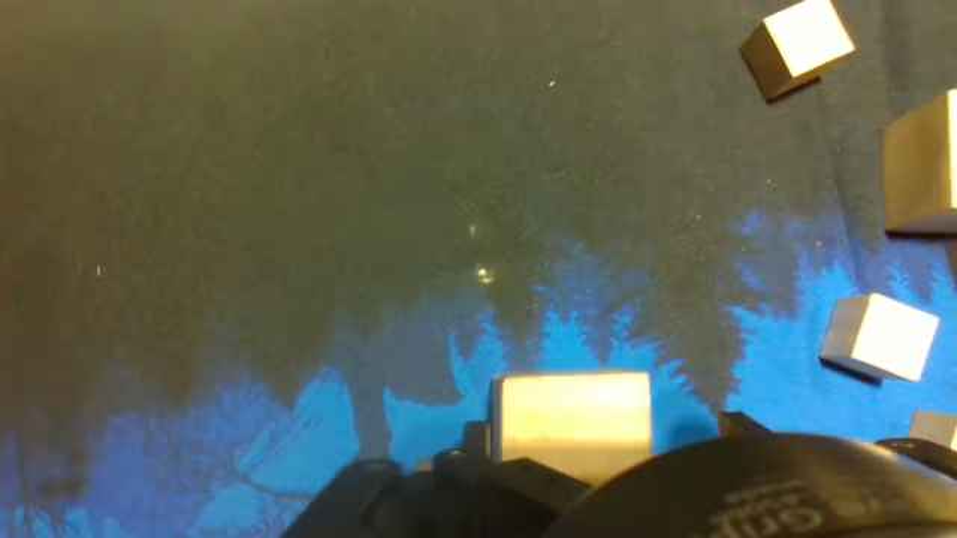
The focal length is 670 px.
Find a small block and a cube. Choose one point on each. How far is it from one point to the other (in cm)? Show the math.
Small block: at (932, 425), depth ≈ 30.2 cm
Cube: at (921, 133), depth ≈ 29.9 cm
Offset in the image plane ≈ 12.9 cm
Depth offset = 30.2 − 29.9 = 0.3 cm
Distance = √(offset in the image plane² + depth offset²) = √(12.9² + 0.3²) = 12.9 cm
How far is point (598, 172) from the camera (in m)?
0.322
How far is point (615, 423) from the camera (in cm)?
21.1
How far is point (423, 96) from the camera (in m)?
0.324
